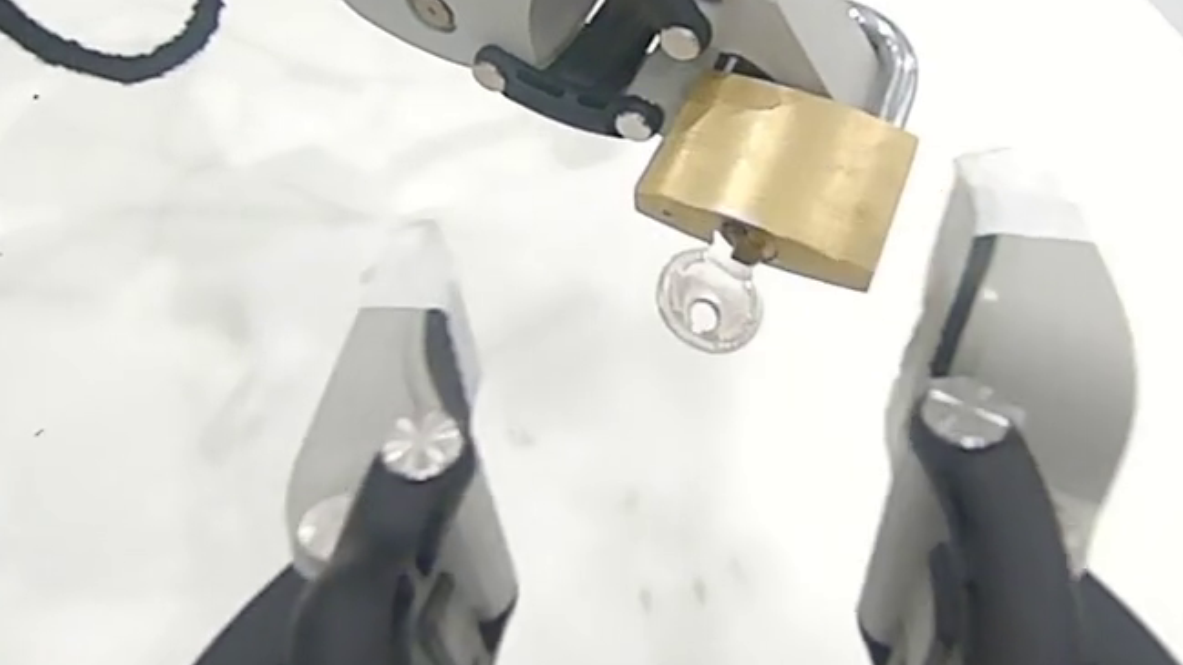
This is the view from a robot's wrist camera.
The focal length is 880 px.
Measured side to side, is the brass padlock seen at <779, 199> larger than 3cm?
Yes
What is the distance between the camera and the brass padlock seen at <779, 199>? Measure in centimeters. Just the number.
16.5
